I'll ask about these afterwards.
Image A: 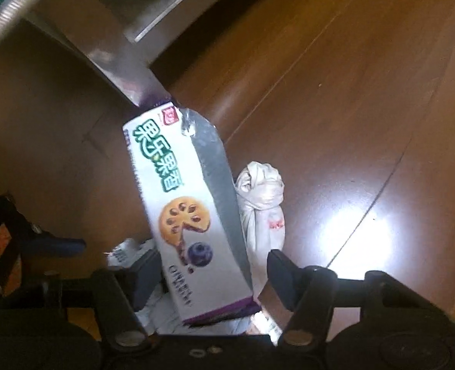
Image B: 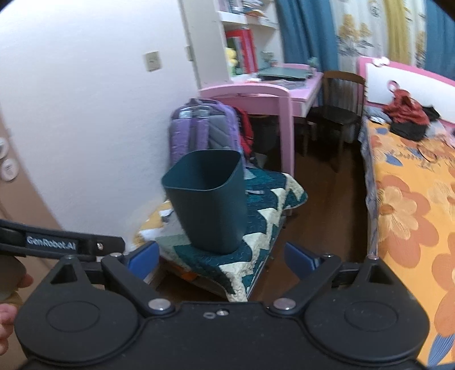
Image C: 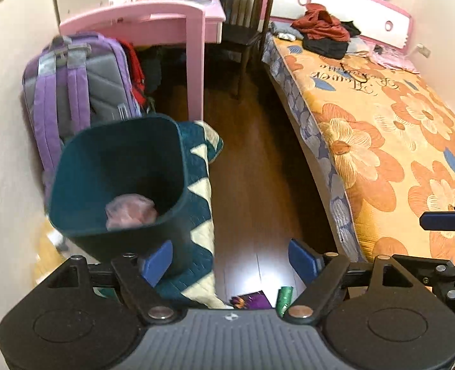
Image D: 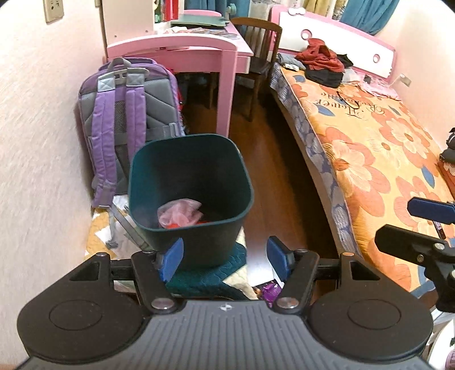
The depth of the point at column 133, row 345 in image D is 4 cm.
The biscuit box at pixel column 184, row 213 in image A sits 21 cm from the camera.
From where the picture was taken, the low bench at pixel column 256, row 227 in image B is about 78 cm away.
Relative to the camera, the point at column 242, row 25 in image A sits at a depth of 30 cm.
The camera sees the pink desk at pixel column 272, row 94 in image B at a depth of 88 cm.
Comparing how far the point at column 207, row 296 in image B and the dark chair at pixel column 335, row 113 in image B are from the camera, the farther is the dark chair at pixel column 335, row 113 in image B.
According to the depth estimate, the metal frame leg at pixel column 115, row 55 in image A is 18 cm from the camera.
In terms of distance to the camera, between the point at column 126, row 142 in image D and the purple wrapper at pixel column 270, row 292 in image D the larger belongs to the purple wrapper at pixel column 270, row 292 in image D.
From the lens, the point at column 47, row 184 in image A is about 30 cm away.
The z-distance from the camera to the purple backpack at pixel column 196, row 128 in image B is 85 cm.
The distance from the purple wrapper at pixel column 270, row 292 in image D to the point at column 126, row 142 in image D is 78 cm.
